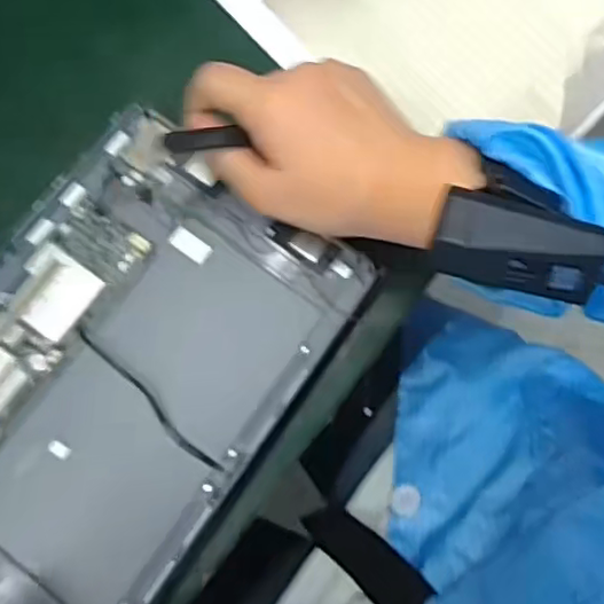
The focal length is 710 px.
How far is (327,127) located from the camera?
12.69 inches

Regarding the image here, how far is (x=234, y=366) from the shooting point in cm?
38.4

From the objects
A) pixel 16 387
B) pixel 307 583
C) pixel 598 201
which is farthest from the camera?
pixel 307 583

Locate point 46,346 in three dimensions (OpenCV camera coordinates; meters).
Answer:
(-0.129, 0.019, 0.384)

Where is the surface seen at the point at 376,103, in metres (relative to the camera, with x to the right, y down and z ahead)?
(0.037, -0.097, 0.336)

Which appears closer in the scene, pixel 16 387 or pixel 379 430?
pixel 16 387

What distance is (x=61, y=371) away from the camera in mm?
381

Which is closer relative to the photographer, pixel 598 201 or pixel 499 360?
pixel 598 201

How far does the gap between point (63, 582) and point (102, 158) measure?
0.207 metres

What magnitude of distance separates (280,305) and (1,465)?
152mm

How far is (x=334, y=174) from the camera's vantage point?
0.325 metres

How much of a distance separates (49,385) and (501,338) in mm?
359

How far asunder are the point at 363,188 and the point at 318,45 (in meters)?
0.144

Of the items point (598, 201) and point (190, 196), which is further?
point (190, 196)

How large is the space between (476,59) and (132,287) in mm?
251

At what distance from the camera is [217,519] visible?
1.250 ft

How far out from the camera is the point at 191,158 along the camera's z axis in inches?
15.46

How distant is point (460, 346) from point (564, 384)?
84 millimetres

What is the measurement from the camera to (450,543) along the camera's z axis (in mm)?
463

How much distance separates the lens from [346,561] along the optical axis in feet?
1.704

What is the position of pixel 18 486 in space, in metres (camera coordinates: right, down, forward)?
(-0.133, 0.084, 0.374)

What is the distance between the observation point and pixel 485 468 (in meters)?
0.499

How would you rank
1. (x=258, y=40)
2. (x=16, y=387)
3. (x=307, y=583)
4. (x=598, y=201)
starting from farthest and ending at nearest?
(x=307, y=583)
(x=258, y=40)
(x=16, y=387)
(x=598, y=201)
